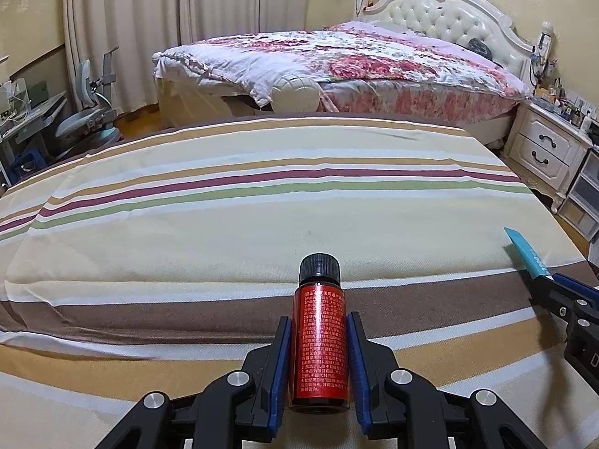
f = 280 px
Give your best guess for how wide the small red bottle is.
0.02 m.
what is distance of the small red bottle to the camera
a: 0.05 m b: 0.10 m
b: 0.10 m
